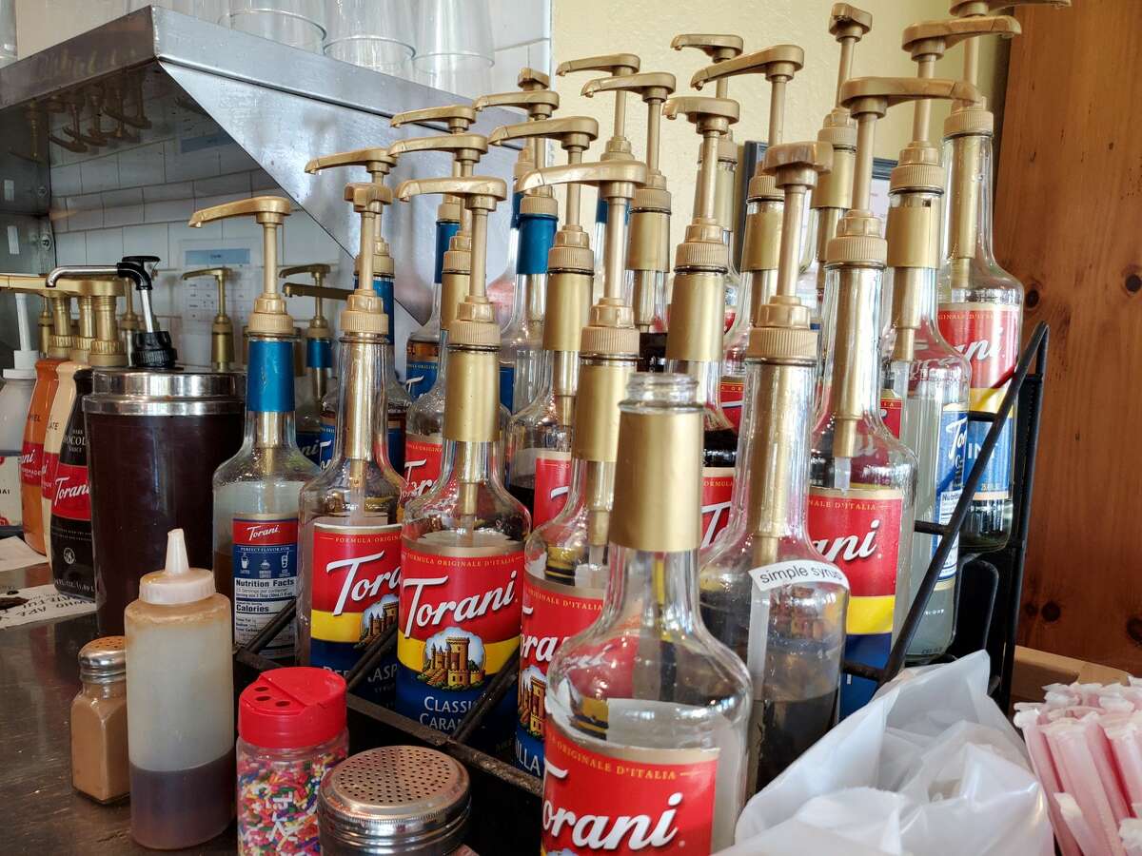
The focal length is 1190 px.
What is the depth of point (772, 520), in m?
0.61
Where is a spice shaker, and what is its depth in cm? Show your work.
Location: (101, 721)
Opposite edges: (98, 801), (103, 637)
Size in the image = sqrt((103 - 98)**2 + (801 - 637)**2) = 164 px
Physical size ~ 10.4 cm
Depth = focal length * physical size / size in the image = 1190 * 10.4 / 164 = 75.5 cm
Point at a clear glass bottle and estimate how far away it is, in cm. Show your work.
Location: (464, 530)
Opposite edges: (451, 730), (479, 178)
Size in the image = sqrt((479 - 451)**2 + (730 - 178)**2) = 553 px
Physical size ~ 33.2 cm
Depth = focal length * physical size / size in the image = 1190 * 33.2 / 553 = 71.4 cm
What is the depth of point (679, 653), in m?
0.56
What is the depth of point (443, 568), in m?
0.70
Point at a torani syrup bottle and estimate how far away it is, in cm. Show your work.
Location: (593, 470)
Opposite edges: (533, 771), (624, 160)
Size in the image = sqrt((624 - 533)**2 + (771 - 160)**2) = 618 px
Physical size ~ 33.6 cm
Depth = focal length * physical size / size in the image = 1190 * 33.6 / 618 = 64.7 cm
